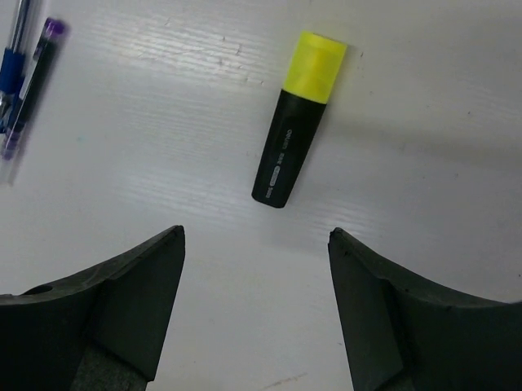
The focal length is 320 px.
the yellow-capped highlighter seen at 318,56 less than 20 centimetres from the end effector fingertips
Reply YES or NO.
YES
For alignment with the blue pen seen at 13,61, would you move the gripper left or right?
Left
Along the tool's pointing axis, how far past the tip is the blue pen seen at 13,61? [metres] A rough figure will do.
Roughly 0.12 metres
